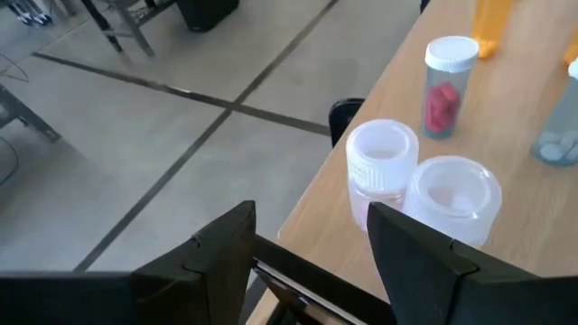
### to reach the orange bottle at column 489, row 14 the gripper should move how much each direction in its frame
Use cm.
13.6 centimetres to the right / 8.7 centimetres up / 14.4 centimetres forward

